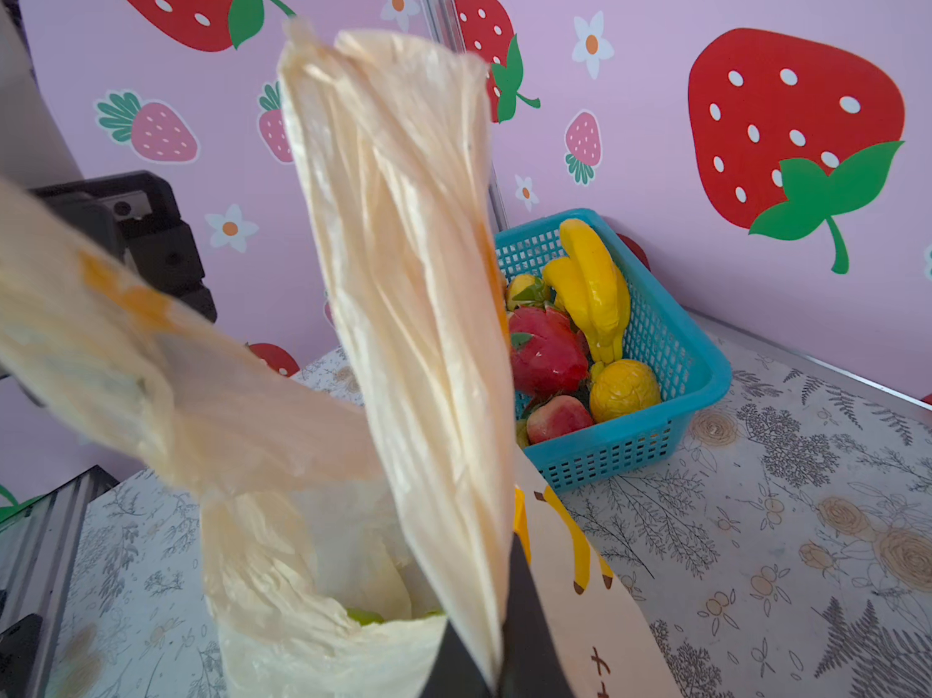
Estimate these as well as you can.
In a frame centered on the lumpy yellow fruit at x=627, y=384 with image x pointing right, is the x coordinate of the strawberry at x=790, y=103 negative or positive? positive
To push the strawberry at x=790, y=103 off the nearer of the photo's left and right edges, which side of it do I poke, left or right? left
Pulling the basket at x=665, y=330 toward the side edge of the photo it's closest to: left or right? right
